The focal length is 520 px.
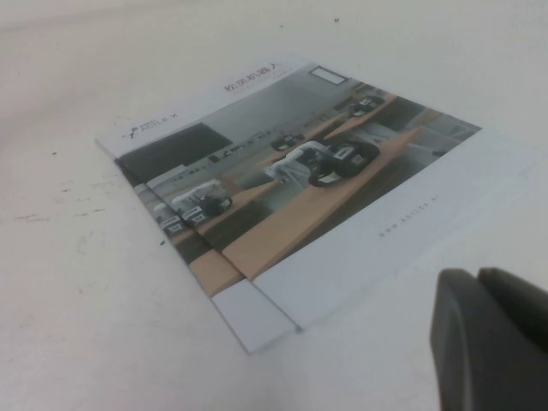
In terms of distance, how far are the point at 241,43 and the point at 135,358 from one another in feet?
1.364

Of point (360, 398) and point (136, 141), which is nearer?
point (360, 398)

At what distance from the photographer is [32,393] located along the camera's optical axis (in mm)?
277

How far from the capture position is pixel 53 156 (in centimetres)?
46.1

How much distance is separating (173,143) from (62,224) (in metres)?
0.117

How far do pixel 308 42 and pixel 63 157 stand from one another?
285 mm

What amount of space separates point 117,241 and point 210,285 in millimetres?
86

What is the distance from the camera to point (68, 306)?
0.321m

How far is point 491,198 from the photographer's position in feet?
1.113

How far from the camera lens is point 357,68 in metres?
0.505

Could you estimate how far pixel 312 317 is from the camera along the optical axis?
286mm

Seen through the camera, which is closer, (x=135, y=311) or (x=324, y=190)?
(x=135, y=311)

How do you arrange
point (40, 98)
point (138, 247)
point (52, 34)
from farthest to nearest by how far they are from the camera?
point (52, 34)
point (40, 98)
point (138, 247)

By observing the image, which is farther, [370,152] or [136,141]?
[136,141]

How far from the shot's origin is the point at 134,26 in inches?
26.91

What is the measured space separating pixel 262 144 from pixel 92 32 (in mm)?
394

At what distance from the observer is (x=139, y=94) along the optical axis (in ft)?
1.738

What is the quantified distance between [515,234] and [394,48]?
280 millimetres

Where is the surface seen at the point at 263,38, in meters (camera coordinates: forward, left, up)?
(0.597, 0.004, 0.199)

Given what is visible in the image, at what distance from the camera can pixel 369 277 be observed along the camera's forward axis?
302mm

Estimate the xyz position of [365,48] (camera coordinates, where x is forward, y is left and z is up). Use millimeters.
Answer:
(537, -101, 169)

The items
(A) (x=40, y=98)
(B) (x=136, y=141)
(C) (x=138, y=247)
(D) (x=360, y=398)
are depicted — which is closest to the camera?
(D) (x=360, y=398)

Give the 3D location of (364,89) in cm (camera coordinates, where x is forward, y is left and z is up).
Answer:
(47.2, -8.8, 11.1)
